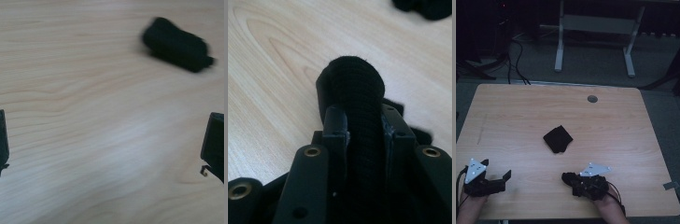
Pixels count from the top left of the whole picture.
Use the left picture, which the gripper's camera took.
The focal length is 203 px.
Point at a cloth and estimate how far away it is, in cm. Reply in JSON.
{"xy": [177, 44], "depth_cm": 24.5}
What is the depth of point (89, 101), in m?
0.193
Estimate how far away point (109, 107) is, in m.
0.190
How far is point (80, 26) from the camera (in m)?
0.308
